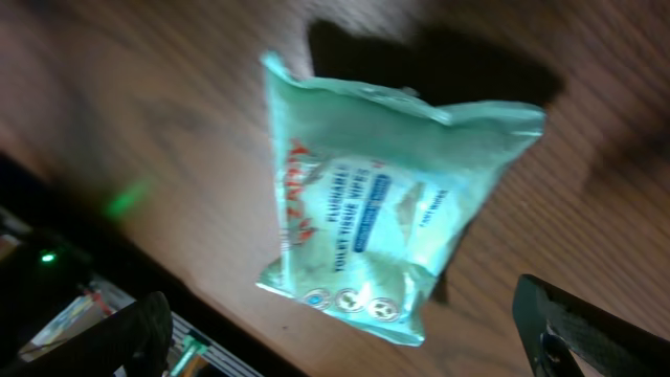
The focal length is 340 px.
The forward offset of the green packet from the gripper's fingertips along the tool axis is 26 millimetres.
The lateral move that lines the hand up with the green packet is 18 millimetres right.
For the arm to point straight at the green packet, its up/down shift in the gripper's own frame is 34 millimetres up.
